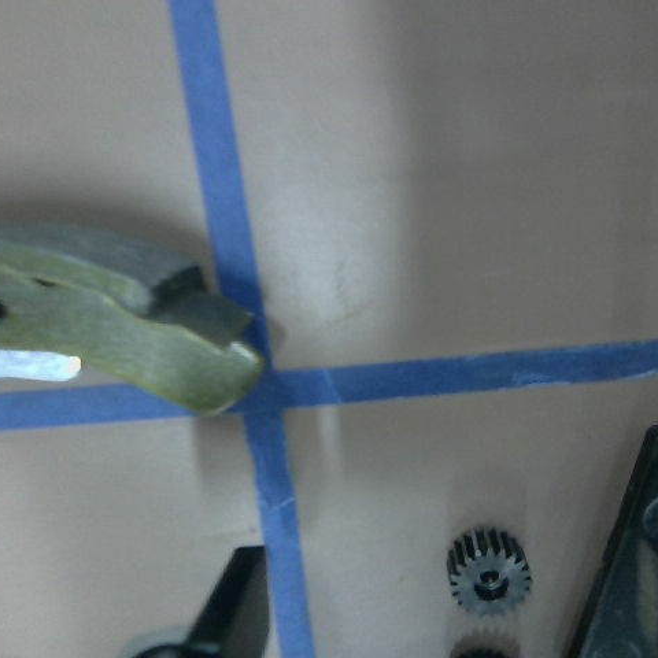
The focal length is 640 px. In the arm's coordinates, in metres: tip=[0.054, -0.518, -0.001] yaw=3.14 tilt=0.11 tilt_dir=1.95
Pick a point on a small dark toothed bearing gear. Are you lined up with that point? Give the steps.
Small dark toothed bearing gear: at (490, 579)
Spot straight below the gripper: (444, 531)
Error right in the image ≈ 0.011 m
Error up in the image ≈ -0.012 m
Image right, in the arm's axes = (cos(yaw), sin(yaw)) = (cos(3.14), sin(3.14)) = (-1.000, 0.002)
Image up, in the arm's axes = (-sin(yaw), cos(yaw)) = (-0.002, -1.000)
Move = error right * image right + error up * image up = 0.011 * (-1.000, 0.002) + (-0.012) * (-0.002, -1.000) = (-0.011, 0.012) m
New position = tip + move = (0.054, -0.518) + (-0.011, 0.012) = (0.043, -0.506) m
Length of the move = sqrt((-0.011)^2 + 0.012^2) = 0.016 m
Lined up (within 0.02 m)? 0.016 < 0.02, so yes
